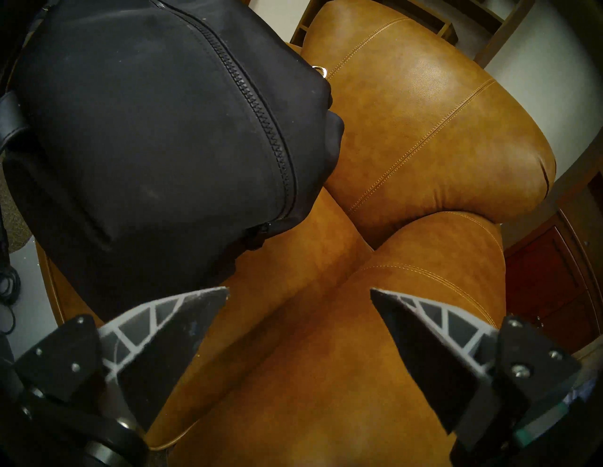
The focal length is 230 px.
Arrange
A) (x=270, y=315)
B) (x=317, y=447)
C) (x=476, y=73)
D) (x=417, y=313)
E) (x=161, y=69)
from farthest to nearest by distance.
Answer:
(x=476, y=73) → (x=270, y=315) → (x=317, y=447) → (x=161, y=69) → (x=417, y=313)

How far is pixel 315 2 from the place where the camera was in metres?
1.239

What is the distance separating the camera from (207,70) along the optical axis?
117mm

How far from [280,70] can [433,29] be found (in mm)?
1610

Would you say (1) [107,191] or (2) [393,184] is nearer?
(1) [107,191]

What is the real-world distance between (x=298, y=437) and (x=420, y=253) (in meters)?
0.296

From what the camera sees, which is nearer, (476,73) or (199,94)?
(199,94)

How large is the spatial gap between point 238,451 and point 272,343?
0.151m

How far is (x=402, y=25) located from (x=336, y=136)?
595mm

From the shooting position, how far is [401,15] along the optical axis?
1.688ft

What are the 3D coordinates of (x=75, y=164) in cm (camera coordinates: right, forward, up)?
(-9.4, 8.0, 2.7)

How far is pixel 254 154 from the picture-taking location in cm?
12.5

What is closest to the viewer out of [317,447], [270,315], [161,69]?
[161,69]

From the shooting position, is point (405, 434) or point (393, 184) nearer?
point (405, 434)

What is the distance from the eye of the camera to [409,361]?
0.084m

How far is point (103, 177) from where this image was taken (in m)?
0.084

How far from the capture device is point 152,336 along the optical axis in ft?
0.199

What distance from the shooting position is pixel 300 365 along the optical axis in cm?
19.6

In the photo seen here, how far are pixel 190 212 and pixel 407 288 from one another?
0.838ft

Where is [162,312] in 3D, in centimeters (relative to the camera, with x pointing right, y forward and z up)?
(-4.7, 7.4, -2.9)

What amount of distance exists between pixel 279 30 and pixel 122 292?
2.349 meters

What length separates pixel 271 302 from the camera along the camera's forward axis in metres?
0.306

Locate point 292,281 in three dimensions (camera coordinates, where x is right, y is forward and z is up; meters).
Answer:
(-0.009, 0.338, -0.079)
